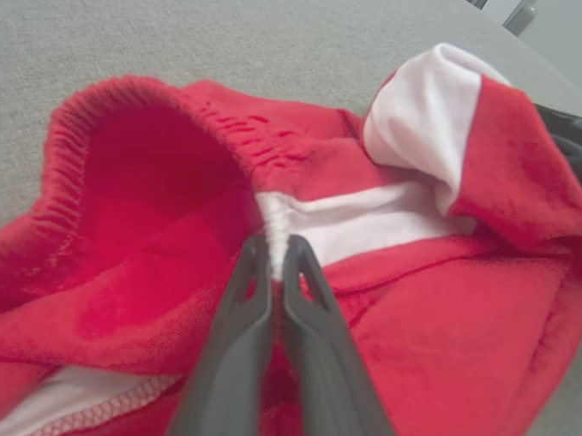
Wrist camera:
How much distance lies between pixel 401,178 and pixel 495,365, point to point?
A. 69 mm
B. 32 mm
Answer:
A
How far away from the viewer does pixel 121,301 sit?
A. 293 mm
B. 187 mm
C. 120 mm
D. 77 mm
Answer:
C
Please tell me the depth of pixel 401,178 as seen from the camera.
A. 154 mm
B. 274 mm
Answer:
A
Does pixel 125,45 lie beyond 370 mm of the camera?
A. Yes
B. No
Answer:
B
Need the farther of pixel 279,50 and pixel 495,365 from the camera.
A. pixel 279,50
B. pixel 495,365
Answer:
A
